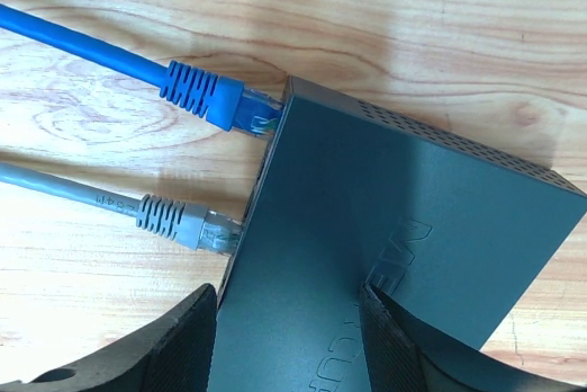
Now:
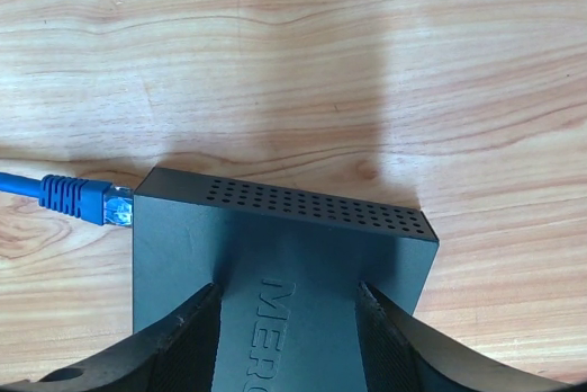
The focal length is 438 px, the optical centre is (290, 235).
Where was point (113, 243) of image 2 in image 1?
[220, 146]
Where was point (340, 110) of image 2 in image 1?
[525, 41]
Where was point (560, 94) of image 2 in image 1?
out of view
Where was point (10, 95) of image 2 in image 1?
out of view
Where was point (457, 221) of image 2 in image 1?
out of view
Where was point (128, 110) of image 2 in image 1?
out of view
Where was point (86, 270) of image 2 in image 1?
[177, 173]
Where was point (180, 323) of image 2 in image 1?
on the gripper
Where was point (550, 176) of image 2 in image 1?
out of view
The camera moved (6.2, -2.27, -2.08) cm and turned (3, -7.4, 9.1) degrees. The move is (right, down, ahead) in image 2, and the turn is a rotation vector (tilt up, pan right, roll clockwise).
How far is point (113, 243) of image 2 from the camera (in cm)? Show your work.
Match in image 1: (220, 146)
Lens distortion: small
Corrected for the turn = (220, 146) rotated by (-3, 7.4, -9.1) degrees = (266, 178)
Parallax in x = 266 − 113 = 153 px
Pixels from centre = 266 − 290 = -24 px
Depth = (focal length × move right − pixels from centre × move ahead) / parallax = (438 × 6.2 − (-24) × (-2.08)) / 153 = (2715.6 − 49.92) / 153 = 2665.68 / 153 = 17.4 cm
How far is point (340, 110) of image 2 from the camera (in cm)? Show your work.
Match in image 1: (525, 41)
Lens distortion: small
Corrected for the turn = (525, 41) rotated by (-3, 7.4, -9.1) degrees = (561, 13)
Parallax in x = 561 − 340 = 221 px
Pixels from centre = 561 − 290 = 271 px
Depth = (focal length × move right − pixels from centre × move ahead) / parallax = (438 × 6.2 − 271 × (-2.08)) / 221 = (2715.6 − (-563.68)) / 221 = 3279.28 / 221 = 14.8 cm
